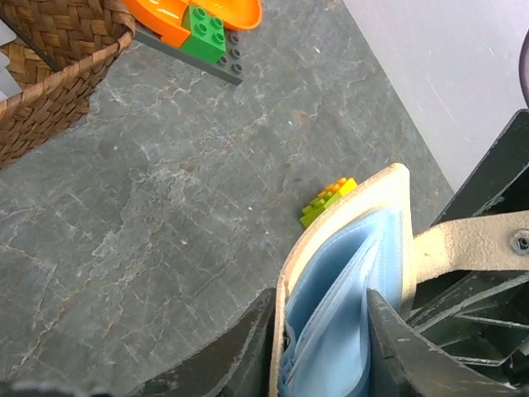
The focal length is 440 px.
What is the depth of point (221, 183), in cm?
34.6
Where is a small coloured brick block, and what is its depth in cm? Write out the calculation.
Location: (203, 44)
Opposite edges: (183, 25), (225, 45)
Apparent span = √((225 − 183)² + (45 − 25)²) = 47 px
Real span ≈ 3.4 cm
Depth = focal length × real span ÷ apparent span = 440 × 3.4 ÷ 47 = 31.8 cm
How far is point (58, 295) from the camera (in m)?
0.24
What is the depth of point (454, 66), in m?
0.63
